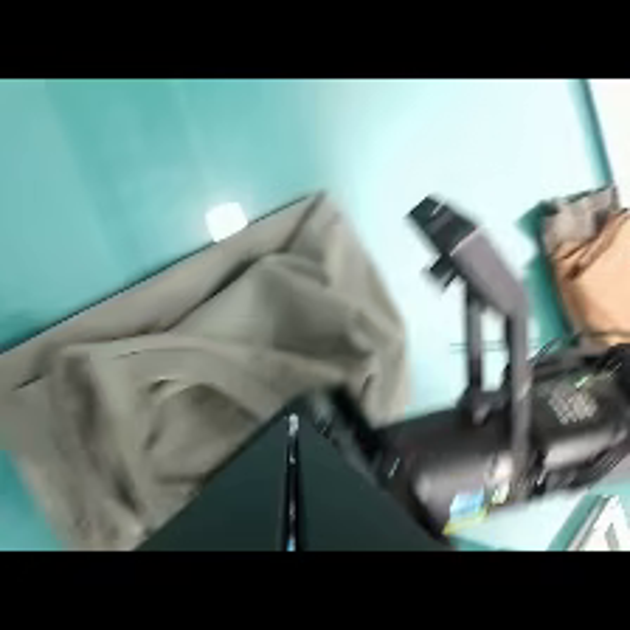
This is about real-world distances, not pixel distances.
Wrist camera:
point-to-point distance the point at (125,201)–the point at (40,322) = 3.7 inches
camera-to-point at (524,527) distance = 28.0 inches
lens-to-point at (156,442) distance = 17.2 inches
